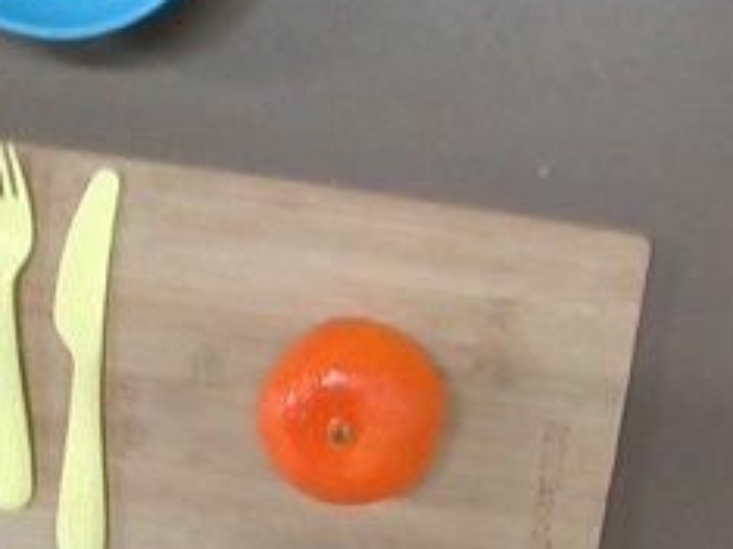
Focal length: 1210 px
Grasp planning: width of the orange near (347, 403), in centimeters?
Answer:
Approximately 6.9 cm.
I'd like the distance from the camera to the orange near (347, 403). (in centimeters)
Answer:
Roughly 46.2 cm from the viewpoint.
